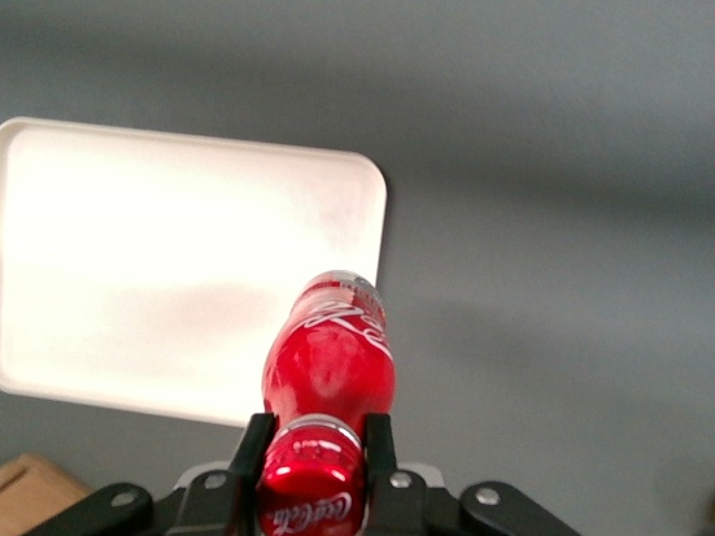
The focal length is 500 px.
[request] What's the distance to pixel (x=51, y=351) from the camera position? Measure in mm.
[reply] The depth is 489 millimeters.
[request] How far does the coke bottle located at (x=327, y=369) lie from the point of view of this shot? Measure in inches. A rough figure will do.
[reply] 7 inches or so.
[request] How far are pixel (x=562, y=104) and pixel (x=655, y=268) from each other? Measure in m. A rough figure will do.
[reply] It comes to 0.18 meters.
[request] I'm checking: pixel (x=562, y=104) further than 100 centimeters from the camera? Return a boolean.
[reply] false
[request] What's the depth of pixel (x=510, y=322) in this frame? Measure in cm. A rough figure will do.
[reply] 48 centimeters or so.
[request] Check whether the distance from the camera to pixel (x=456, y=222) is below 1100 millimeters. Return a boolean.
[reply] true
